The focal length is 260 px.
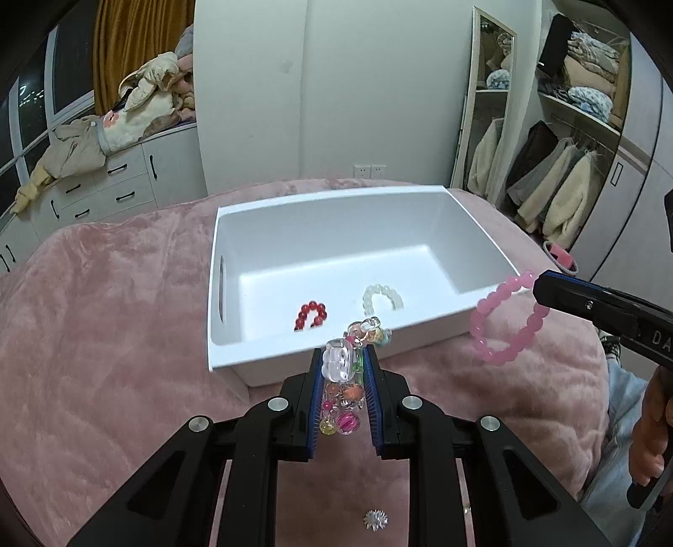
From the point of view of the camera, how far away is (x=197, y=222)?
0.385 metres

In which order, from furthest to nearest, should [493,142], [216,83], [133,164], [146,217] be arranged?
[493,142], [133,164], [216,83], [146,217]

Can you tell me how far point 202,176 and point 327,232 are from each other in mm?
1138

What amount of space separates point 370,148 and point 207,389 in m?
1.176

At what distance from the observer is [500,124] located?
1326 mm

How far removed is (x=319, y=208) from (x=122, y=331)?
0.281 metres

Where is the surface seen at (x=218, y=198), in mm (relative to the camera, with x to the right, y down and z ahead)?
(-232, -175, 437)

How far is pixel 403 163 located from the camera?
117.6 cm

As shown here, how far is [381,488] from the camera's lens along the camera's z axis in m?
0.174

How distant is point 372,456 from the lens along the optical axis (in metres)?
0.194

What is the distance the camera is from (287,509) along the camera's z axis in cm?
15.4

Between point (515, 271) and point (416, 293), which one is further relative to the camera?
point (416, 293)

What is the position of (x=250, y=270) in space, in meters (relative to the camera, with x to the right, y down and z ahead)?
(-0.113, -0.025, 0.318)

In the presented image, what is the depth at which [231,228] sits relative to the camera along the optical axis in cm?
26.3

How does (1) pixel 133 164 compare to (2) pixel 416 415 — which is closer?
(2) pixel 416 415

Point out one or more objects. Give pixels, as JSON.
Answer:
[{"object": "white bead bracelet", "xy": [382, 296]}, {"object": "red bead bracelet", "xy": [310, 316]}, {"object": "multicoloured charm bracelet", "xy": [344, 381]}, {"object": "pink bead bracelet", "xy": [504, 319]}, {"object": "pink plush blanket", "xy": [105, 336]}]

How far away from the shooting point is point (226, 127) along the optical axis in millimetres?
722

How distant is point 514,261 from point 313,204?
13.74 inches
